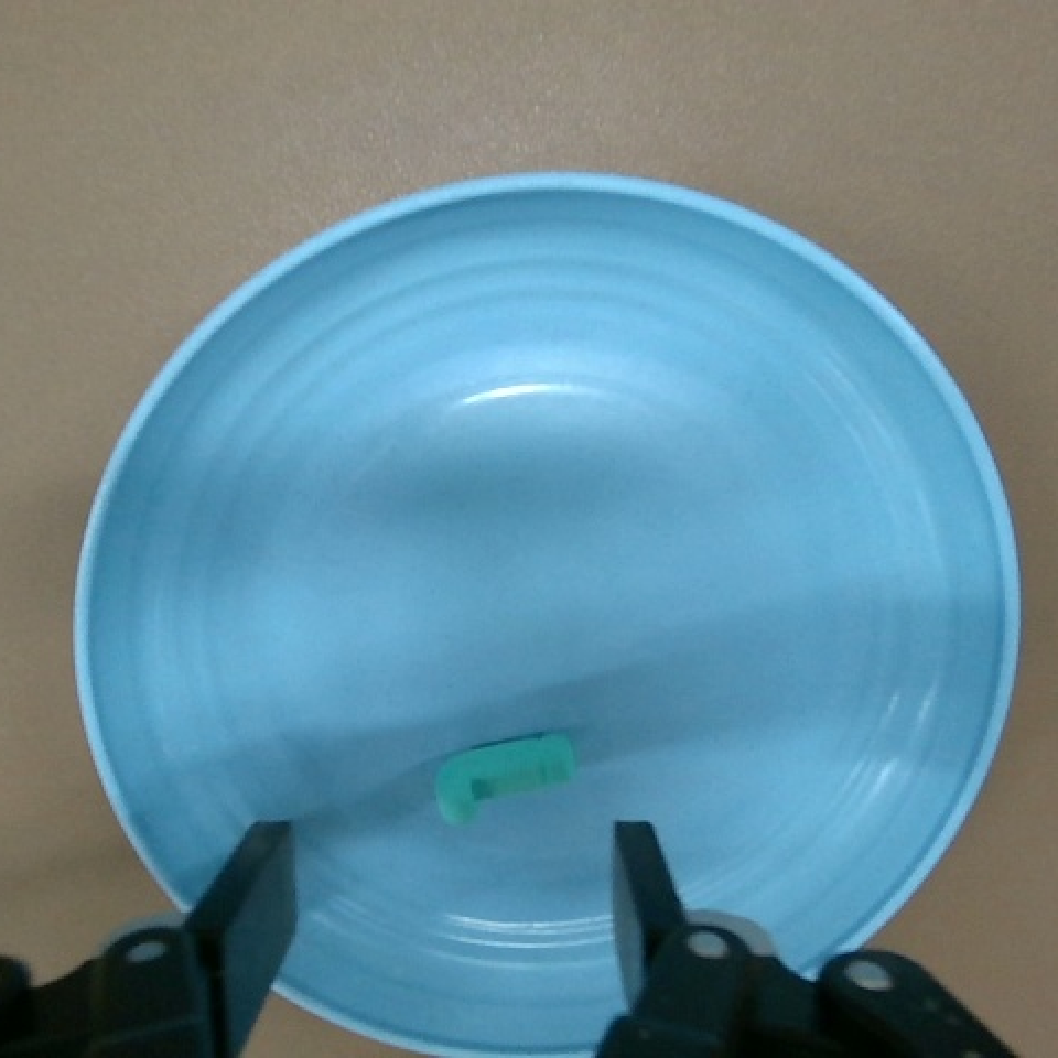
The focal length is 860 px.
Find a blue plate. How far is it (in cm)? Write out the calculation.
Position in the image: (569, 452)
Opposite edges: (98, 766), (987, 450)
Size in pixels = √((987 - 98)² + (766 - 450)²) = 943 px
Physical size ≈ 19.1 cm
Distance from the camera = focal length × physical size / size in pixels = 860 × 19.1 / 943 = 17.4 cm
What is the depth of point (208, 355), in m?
0.17
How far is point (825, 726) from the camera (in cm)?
19.9
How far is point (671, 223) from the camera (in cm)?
16.8
